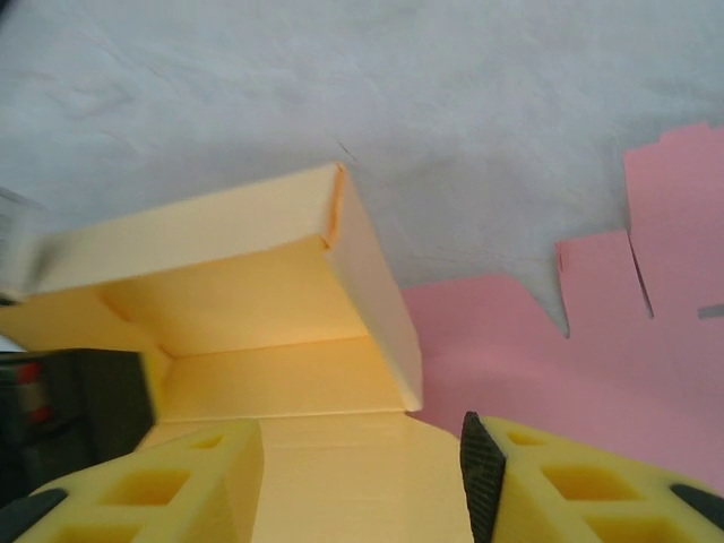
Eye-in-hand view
<question>I need the approach-axis distance from the fingertips to the pink paper sheet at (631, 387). Measure in cm. No need to be exact. Don't use digits.</question>
<answer>nine centimetres</answer>
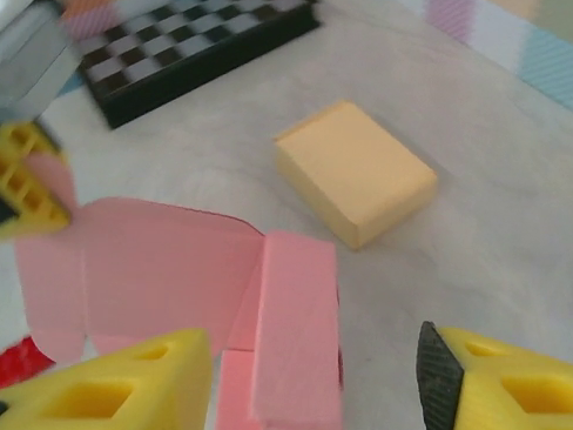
<question>I need the approach-axis distance from the fingertips to the tan box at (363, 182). Measure in cm. No need to be exact. Don't use digits.</question>
<answer>thirty-five centimetres</answer>
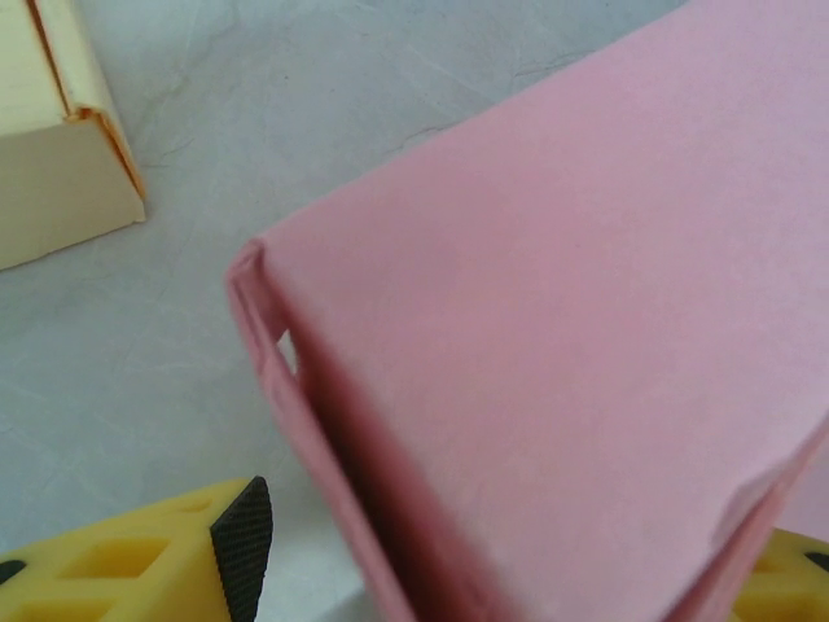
<question>I need the approach-axis distance from the fingertips to the box at (70, 180). Measure in cm. No need to be exact. Don't use digits.</question>
<answer>four centimetres</answer>
